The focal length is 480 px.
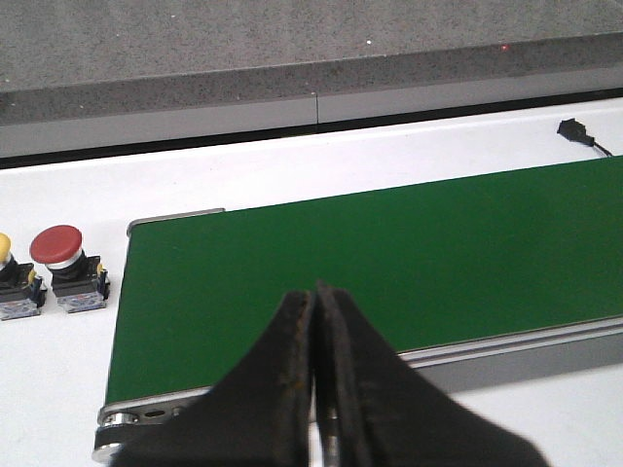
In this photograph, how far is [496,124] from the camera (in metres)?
0.580

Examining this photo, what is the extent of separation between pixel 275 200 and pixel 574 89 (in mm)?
409

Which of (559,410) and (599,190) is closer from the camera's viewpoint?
(559,410)

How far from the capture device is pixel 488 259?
1.148 feet

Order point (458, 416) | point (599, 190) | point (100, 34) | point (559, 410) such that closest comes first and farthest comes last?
1. point (458, 416)
2. point (559, 410)
3. point (599, 190)
4. point (100, 34)

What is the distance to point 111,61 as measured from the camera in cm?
52.8

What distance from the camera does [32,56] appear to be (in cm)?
54.4

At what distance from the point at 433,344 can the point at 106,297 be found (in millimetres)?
282

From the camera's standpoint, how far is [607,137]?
550 millimetres

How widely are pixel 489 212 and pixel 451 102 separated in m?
0.251

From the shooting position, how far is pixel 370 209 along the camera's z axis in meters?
0.391

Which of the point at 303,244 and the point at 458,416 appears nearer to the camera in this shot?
the point at 458,416

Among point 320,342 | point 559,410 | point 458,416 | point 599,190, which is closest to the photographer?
point 458,416

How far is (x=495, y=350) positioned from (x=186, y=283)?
8.54 inches

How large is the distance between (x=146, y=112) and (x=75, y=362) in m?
0.279

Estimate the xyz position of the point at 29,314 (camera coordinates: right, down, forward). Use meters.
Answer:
(-0.242, 0.088, 0.413)

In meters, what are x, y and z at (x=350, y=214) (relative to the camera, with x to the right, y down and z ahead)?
(0.031, 0.002, 0.388)

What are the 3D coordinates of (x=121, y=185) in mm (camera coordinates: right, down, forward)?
(-210, -29, 527)

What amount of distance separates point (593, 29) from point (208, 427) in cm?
62.1

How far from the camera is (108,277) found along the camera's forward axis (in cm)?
44.1

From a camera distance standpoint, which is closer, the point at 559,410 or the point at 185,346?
the point at 185,346

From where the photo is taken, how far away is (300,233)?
0.375 m

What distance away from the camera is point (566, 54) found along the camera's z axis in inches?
21.85
